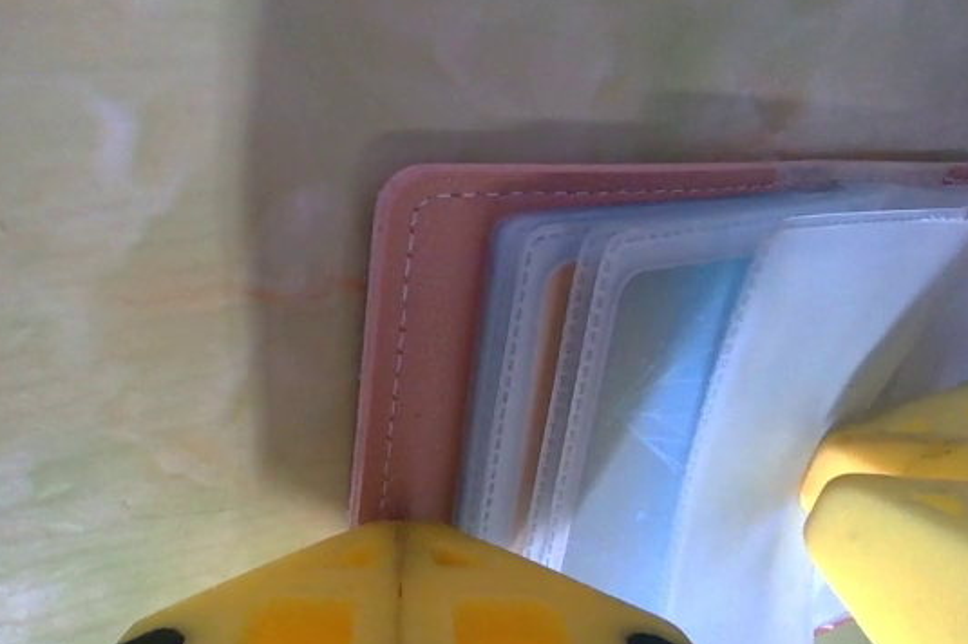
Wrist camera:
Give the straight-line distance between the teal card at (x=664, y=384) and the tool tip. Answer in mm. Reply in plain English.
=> Straight-line range from the fingertips to the teal card at (x=664, y=384): 40 mm.
